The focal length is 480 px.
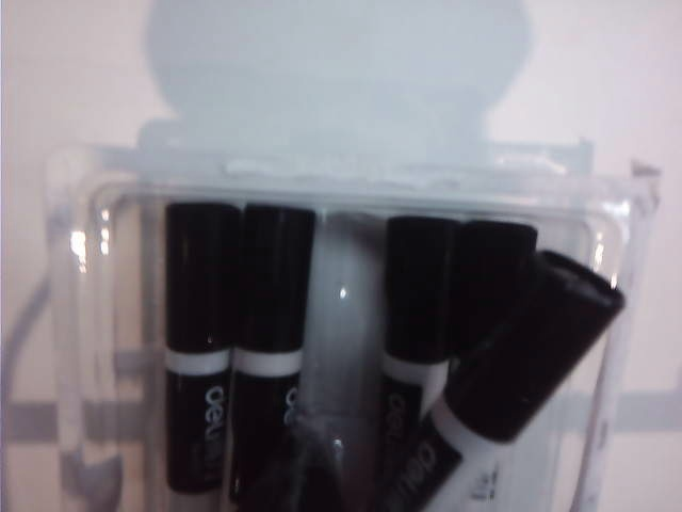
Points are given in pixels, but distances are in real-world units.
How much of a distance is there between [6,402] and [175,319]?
0.204 ft

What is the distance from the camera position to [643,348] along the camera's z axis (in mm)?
130

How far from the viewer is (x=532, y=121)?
0.388 feet

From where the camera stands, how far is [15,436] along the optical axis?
0.128 m

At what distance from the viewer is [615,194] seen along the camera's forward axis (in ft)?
0.401

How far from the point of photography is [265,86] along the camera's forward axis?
11.5 centimetres

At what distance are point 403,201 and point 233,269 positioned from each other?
0.143 ft

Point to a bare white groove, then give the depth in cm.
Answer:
[343,309], 12.0 cm

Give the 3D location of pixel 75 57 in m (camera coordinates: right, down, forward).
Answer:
(-0.063, -0.045, 0.112)

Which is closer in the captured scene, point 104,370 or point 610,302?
point 610,302

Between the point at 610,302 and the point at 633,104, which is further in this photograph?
the point at 633,104

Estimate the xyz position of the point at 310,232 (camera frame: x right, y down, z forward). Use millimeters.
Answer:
(-8, -5, 105)

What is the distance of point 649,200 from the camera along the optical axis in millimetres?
123

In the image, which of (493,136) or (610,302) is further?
(493,136)

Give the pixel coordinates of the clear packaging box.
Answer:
[352, 172]

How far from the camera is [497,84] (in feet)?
0.383

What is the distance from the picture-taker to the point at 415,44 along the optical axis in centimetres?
11.4

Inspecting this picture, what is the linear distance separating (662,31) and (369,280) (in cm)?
9.2

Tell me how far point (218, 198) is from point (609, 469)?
0.129m
